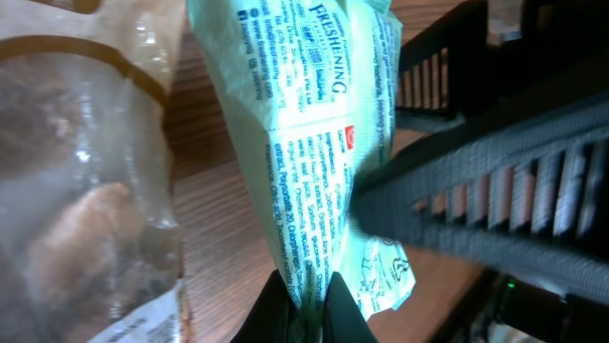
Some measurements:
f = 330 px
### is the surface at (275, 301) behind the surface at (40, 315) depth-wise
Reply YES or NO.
NO.

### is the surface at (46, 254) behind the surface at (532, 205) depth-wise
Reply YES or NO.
YES.

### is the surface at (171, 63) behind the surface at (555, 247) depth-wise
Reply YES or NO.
YES.

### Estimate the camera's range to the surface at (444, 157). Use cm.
It's about 7.2 centimeters away.

